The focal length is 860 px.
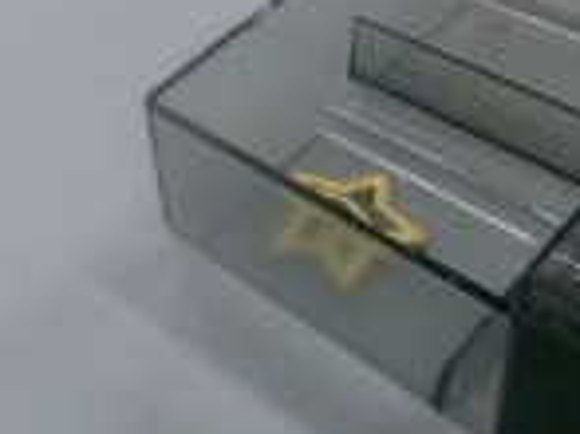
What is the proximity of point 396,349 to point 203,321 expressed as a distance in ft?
0.136

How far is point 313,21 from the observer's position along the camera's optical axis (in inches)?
6.84

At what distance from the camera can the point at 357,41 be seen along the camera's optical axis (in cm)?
19.1

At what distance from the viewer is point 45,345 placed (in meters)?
0.161

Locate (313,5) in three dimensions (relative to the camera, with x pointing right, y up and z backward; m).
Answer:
(0.004, 0.040, -0.171)

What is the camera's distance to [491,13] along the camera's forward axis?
0.226m

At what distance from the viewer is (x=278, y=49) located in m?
0.167

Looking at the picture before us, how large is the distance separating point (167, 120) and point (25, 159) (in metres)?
0.068

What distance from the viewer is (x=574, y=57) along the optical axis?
8.53 inches

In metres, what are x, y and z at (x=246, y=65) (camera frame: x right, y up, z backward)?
(-0.009, 0.028, -0.161)

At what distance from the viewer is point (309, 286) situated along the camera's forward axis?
147 mm

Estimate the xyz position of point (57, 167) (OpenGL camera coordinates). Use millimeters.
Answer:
(-54, 12, -193)

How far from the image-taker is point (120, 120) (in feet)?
0.667

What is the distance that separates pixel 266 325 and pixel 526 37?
101 mm

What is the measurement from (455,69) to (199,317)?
0.071 meters

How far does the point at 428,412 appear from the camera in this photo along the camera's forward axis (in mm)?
158

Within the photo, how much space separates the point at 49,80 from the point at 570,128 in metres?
0.119
